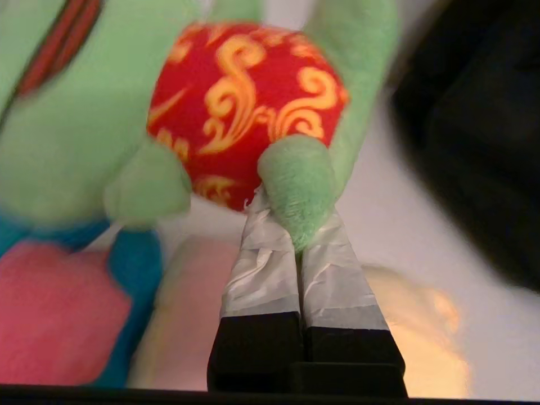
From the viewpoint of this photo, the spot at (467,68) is 44.8 centimeters away.
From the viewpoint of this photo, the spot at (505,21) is 42.3 centimeters away.
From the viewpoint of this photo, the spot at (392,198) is 39.6 centimeters away.
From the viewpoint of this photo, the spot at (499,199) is 37.2 centimeters away.
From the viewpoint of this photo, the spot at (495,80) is 41.6 centimeters away.
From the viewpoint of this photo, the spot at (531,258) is 34.7 centimeters away.
